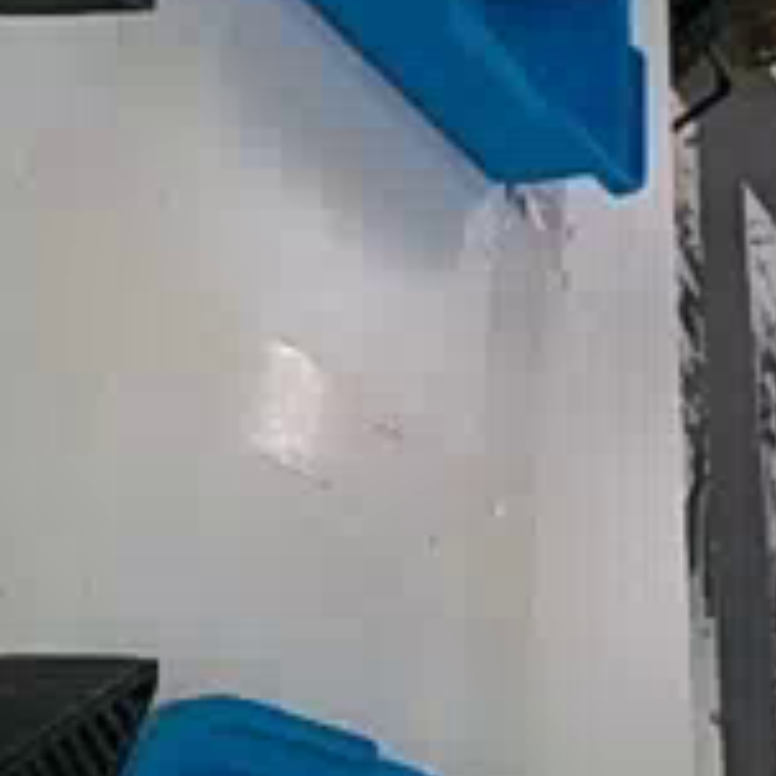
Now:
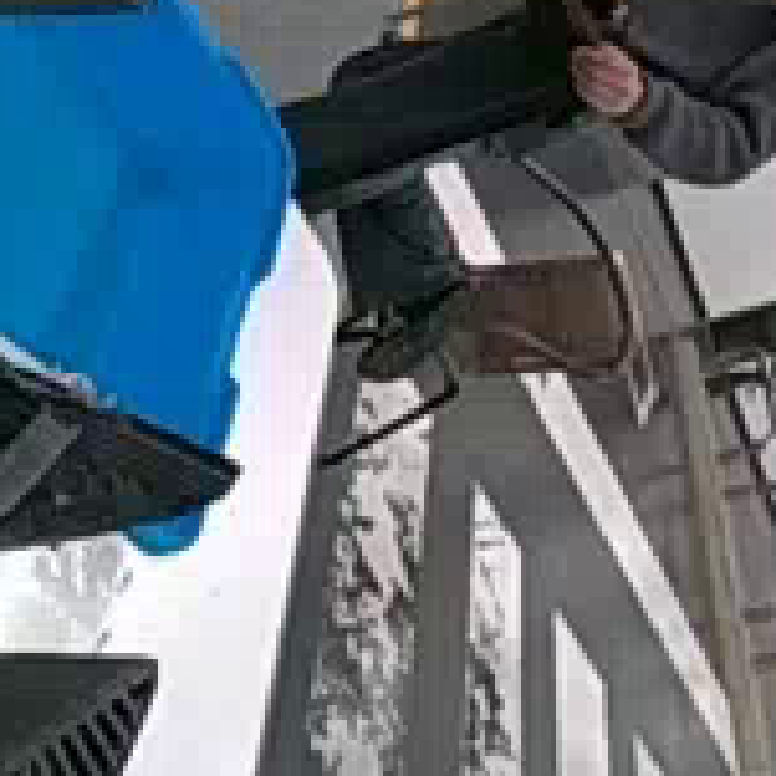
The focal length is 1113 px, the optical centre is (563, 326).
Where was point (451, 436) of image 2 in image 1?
[716, 138]
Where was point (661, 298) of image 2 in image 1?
out of view
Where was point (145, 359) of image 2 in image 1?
[562, 41]
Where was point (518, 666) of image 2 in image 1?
out of view
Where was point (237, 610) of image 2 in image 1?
[647, 259]
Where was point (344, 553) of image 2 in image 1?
hidden
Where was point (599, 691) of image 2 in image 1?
out of view
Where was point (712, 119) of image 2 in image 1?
out of view
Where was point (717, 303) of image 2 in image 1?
out of view
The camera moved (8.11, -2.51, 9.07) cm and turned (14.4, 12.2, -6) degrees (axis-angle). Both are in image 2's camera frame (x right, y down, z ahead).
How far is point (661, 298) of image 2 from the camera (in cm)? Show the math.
Same point in image 1: out of view, so can't triangulate
Depth by eye ≈ 932.6 cm
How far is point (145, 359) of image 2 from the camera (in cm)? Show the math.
Same point in image 1: (562, 41)
Lens distortion: small
With the camera's turn undone = (562, 41) rotated by (-14.4, -12.2, 6) degrees = (340, 313)
Disparity in x = 340 - 145 = 195 px
Pixels from centre = 340 - 563 = -223 px
Depth = (focal length · move right - pixels from centre · move ahead) / disparity = (1113 · 8.11 - (-223) · 9.07) / 195 = (9026.43 - (-2022.61)) / 195 = 11049.04 / 195 = 56.7 cm
